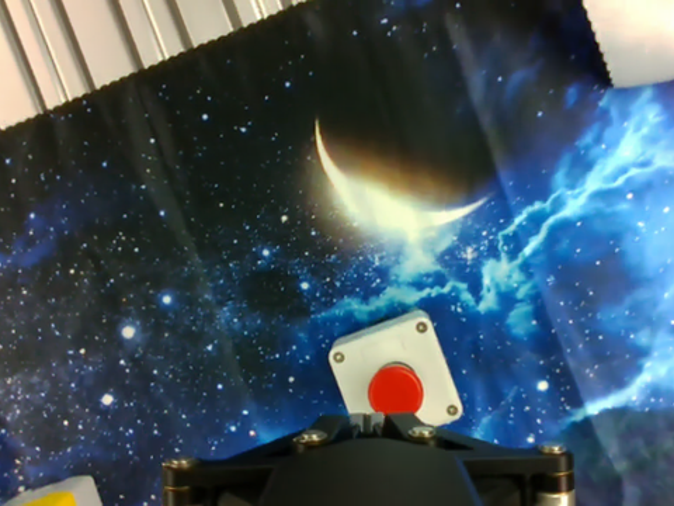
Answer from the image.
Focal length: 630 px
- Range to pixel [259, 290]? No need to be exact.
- It's about 48 cm away.
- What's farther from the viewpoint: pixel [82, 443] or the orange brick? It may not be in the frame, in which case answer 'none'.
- none
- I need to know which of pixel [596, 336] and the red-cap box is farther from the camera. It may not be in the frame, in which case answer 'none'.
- Pixel [596, 336], by depth.
